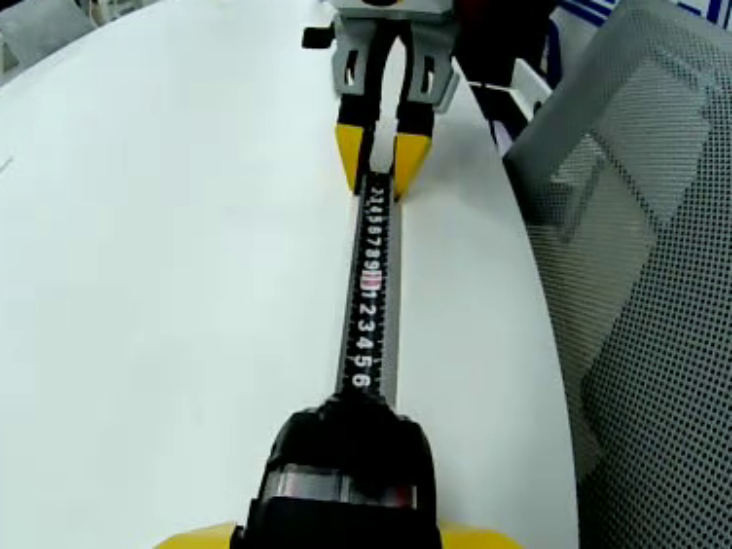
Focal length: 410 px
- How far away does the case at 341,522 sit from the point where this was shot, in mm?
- 76 mm.
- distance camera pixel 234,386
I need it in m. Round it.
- It's 0.19 m away.
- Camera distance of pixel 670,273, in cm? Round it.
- It's roughly 18 cm from the lens.
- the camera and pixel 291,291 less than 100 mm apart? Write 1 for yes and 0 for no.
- 0
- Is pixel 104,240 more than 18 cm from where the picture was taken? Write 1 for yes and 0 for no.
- 1
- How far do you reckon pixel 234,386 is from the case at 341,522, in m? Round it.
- Around 0.13 m, point to point.
